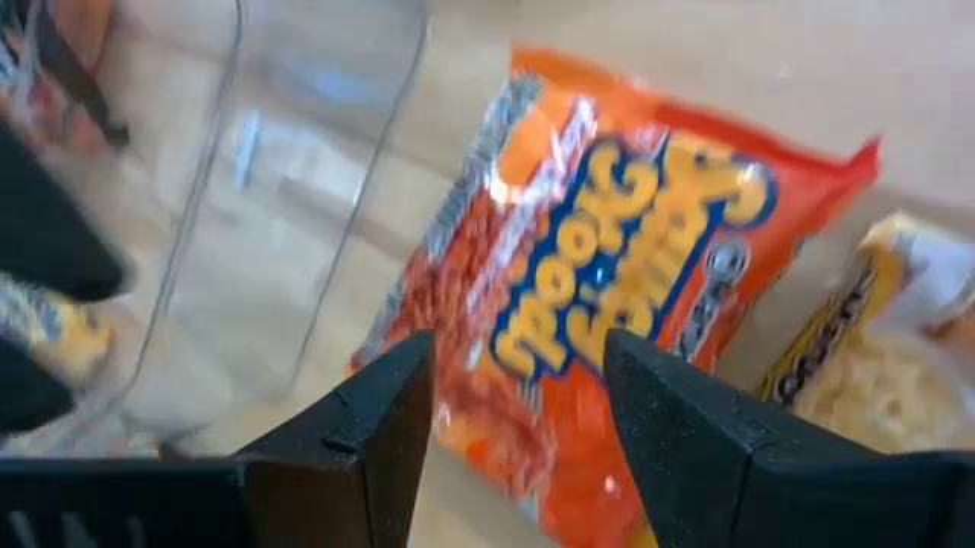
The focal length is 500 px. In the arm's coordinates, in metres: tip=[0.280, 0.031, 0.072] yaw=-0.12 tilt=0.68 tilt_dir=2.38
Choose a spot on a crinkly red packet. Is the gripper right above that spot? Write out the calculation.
Crinkly red packet: pixel (573, 414)
Where the gripper would land: (595, 339)
Offset right in the image ≈ -0.006 m
Offset up in the image ≈ -0.022 m
Image right, in the arm's axes = (cos(yaw), sin(yaw)) = (cos(-0.12), sin(-0.12)) = (0.993, -0.120)
Image up, in the arm's axes = (-sin(yaw), cos(yaw)) = (0.120, 0.993)
Move = offset right * image right + offset up * image up = -0.006 * (0.993, -0.120) + (-0.022) * (0.120, 0.993) = (-0.009, -0.021) m
Target = tip + move = (0.280, 0.031) + (-0.009, -0.021) = (0.271, 0.010) m
Distance to move = sqrt((-0.009)^2 + (-0.021)^2) = 0.023 m
Lined up (within 0.02 m)? 0.023 >= 0.02, so no
